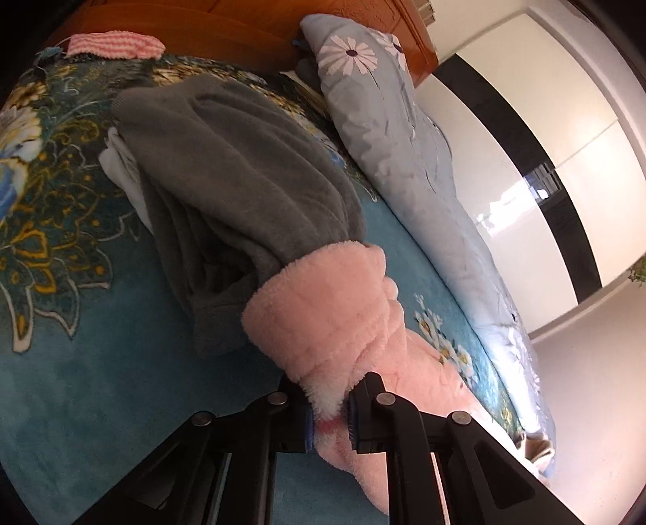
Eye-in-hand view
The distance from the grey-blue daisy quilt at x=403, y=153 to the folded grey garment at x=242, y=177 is 0.58 m.
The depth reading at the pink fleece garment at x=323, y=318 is 0.09 m.
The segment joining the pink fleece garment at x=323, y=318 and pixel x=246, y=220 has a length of 0.06 m.
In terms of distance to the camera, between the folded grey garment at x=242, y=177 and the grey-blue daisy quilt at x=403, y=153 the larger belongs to the grey-blue daisy quilt.
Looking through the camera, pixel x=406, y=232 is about 0.51 m away.
